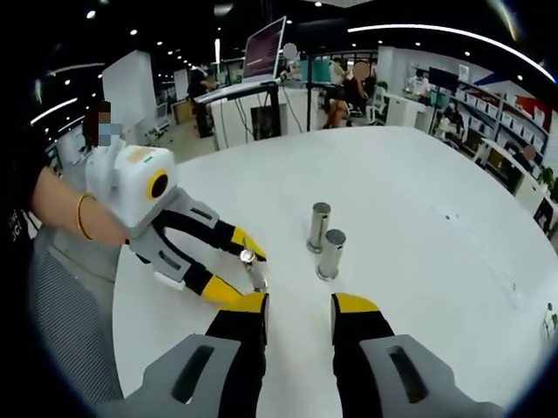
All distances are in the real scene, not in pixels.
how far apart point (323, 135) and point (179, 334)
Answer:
Around 596 millimeters, point to point.
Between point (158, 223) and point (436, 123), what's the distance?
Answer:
Straight line: 4297 millimeters.
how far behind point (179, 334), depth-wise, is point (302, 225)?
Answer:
Approximately 121 millimeters.
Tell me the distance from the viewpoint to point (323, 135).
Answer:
Point (323, 135) sits about 544 millimeters away.
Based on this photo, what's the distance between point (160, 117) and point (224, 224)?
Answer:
Straight line: 4311 millimeters.
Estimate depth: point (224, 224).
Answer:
It's 195 millimeters away.
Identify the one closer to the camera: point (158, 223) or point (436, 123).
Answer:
Going with point (158, 223).
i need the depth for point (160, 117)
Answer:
Around 2836 millimeters.
